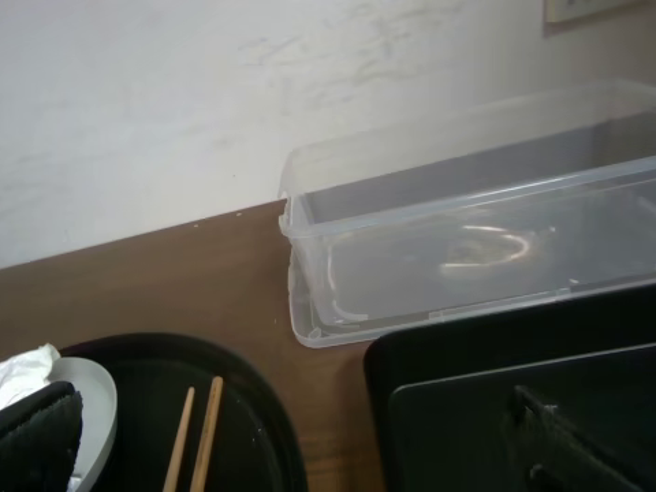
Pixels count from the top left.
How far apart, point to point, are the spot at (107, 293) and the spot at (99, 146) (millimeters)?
approx. 200 mm
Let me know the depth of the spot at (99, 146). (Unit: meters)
approx. 0.56 m
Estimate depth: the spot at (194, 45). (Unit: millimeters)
approx. 517 mm
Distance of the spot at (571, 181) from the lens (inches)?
approx. 11 in
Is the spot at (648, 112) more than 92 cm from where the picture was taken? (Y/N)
N
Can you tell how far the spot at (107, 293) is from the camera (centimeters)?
approx. 50 cm
